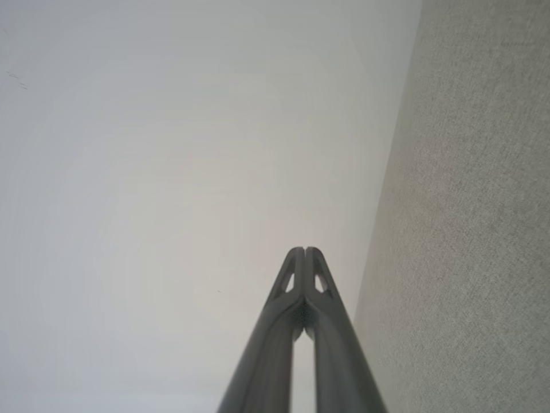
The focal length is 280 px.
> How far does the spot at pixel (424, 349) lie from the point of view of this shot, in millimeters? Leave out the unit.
239
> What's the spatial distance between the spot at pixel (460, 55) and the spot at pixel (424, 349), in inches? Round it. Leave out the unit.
10
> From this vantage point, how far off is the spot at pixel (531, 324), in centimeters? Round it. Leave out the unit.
13
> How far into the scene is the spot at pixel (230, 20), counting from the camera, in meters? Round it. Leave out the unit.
0.46
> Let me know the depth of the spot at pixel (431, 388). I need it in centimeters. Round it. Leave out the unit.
23
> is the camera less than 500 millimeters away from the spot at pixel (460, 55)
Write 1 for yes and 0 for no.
1
